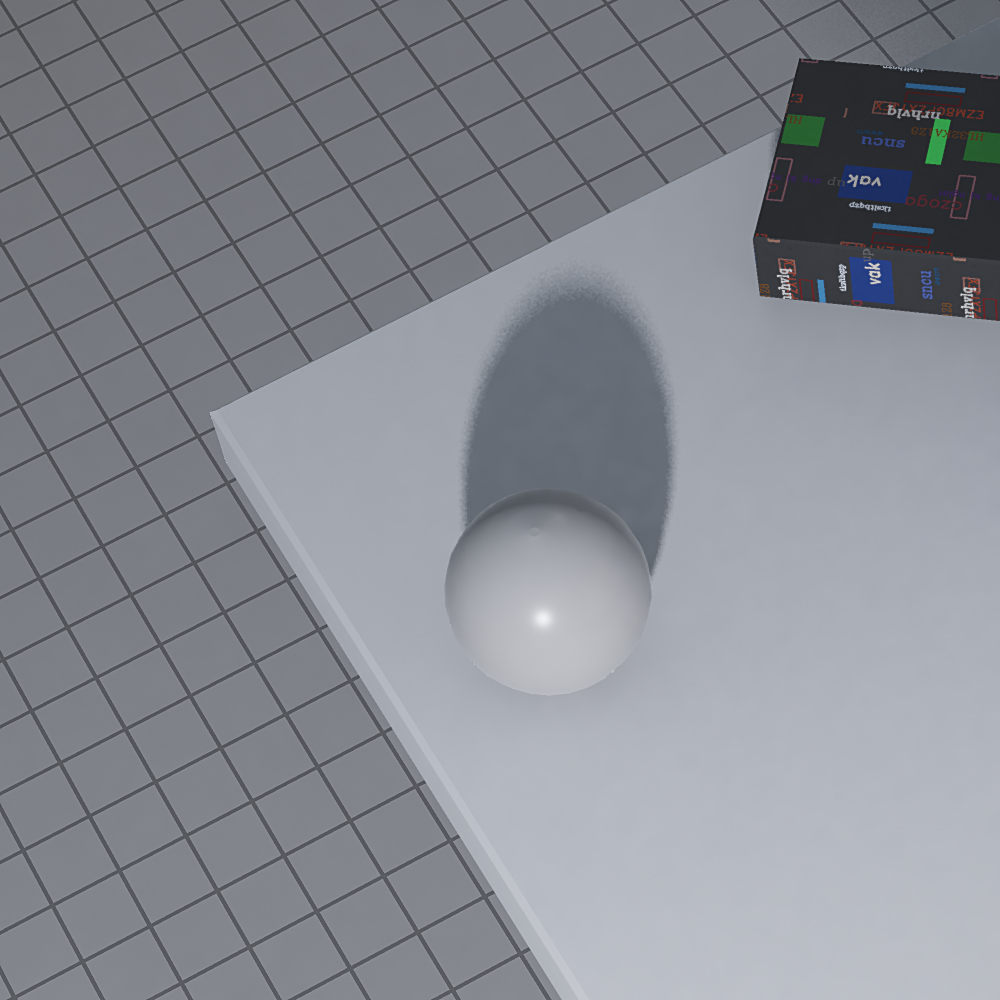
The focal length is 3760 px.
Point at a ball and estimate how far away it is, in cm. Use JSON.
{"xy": [547, 591], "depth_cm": 100.3}
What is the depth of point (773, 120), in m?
2.169
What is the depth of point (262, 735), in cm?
197.0
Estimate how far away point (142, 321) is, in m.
2.146
